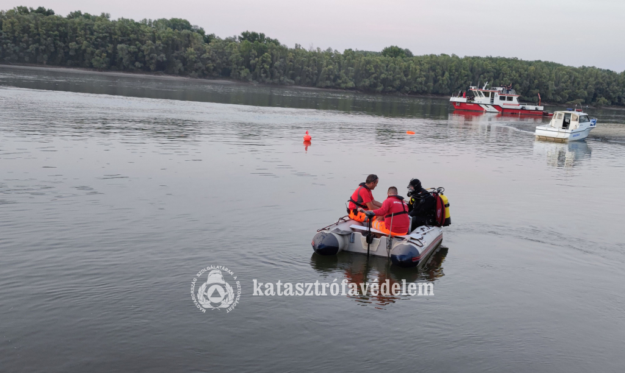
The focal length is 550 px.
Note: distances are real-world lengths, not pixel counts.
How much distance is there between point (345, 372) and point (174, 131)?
1053 inches

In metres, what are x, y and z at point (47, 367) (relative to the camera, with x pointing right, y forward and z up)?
(-3.65, 7.56, -2.50)

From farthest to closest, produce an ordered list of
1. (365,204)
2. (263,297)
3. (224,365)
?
1. (365,204)
2. (263,297)
3. (224,365)

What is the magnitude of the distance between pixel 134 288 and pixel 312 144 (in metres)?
22.0

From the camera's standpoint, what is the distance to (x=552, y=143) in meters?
42.8

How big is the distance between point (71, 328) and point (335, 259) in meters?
5.83

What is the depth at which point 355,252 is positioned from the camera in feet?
42.1

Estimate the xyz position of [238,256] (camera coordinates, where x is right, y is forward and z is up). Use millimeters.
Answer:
(-1636, 12227, -1555)

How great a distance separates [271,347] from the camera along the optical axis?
333 inches

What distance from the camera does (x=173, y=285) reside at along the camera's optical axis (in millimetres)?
10398

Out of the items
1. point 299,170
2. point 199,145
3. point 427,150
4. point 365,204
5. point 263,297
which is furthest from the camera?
point 427,150

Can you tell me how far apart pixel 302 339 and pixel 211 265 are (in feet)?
11.4

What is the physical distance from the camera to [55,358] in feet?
25.5

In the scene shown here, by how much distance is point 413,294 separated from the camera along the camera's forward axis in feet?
36.2

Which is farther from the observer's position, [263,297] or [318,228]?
[318,228]

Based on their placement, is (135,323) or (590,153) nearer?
(135,323)

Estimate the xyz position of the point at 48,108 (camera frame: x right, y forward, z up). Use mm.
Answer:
(-18822, 39188, 5549)

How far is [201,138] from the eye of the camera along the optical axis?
30797 millimetres

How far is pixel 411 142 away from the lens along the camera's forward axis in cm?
3612

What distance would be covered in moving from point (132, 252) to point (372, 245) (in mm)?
5317

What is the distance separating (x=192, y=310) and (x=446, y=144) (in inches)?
1163

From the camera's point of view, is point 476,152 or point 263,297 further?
point 476,152

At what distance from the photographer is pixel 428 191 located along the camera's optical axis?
1547 cm
